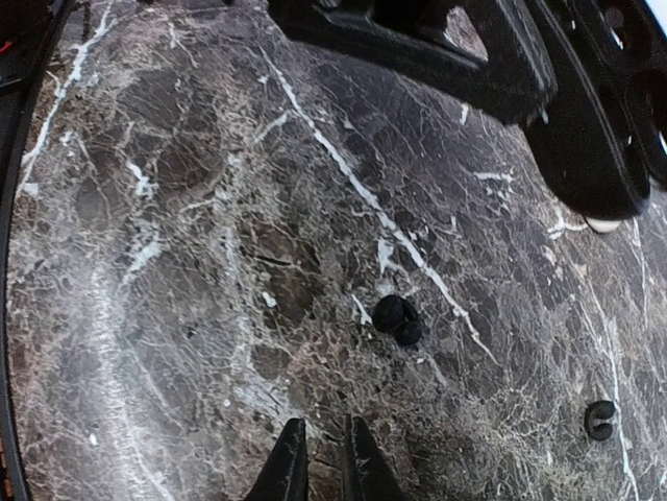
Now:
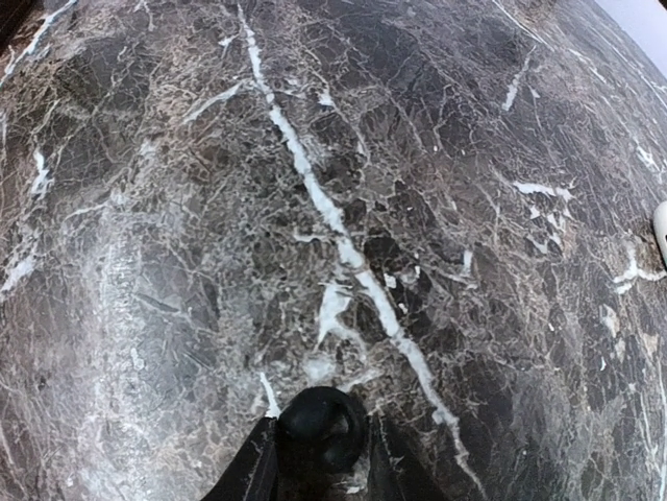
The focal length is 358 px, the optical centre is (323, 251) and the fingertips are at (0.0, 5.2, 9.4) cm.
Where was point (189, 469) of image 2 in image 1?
[319, 365]
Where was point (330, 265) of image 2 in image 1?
[378, 229]
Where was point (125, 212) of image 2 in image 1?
[232, 204]
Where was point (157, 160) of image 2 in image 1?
[245, 168]
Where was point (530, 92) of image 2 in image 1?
[477, 109]
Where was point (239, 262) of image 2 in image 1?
[323, 231]
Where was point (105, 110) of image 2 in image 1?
[184, 131]
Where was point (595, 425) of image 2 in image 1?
[552, 319]
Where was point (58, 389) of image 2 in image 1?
[207, 333]
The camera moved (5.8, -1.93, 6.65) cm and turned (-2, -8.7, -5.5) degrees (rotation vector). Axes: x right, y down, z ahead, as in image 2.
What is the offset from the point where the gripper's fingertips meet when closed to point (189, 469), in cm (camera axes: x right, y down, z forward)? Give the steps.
Same point in image 1: (319, 365)
Lens distortion: too large to triangulate
Estimated depth ≈ 8.9 cm
Right of the camera ≈ -4.1 cm
Down from the camera ≈ 6.6 cm
Offset = (right, down, depth) − fingertips = (-4.1, 6.6, 8.9) − (0.0, 5.2, 9.4) = (-4.1, 1.4, -0.5) cm
If I closed now, would that point be between the fingertips? maybe
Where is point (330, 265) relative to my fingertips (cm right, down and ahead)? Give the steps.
Same point in image 1: (378, 229)
Lens distortion: small
With the camera's turn undone = (378, 229) rotated by (2, 8.7, 5.5) degrees = (438, 224)
Shift in x = 438 − 330 = 108 px
Pixels from centre = 438 − 323 = 115 px
Depth = (focal length × move right − pixels from centre × move ahead) / shift = (358 × 5.8 − 115 × 6.65) / 108 = (2076.4 − 764.75) / 108 = 1311.65 / 108 = 12.1 cm
Right of the camera = (x − centre x) × depth / focal length = (330 − 323) × 12.1 / 358 = 0.2 cm
Down from the camera = (y − centre y) × depth / focal length = (265 − 251) × 12.1 / 358 = 0.5 cm
Offset = (right, down, depth) − fingertips = (0.2, 0.5, 12.1) − (0.0, 5.2, 9.4) = (0.2, -4.7, 2.7) cm
If I closed now, would that point be between the fingertips? no
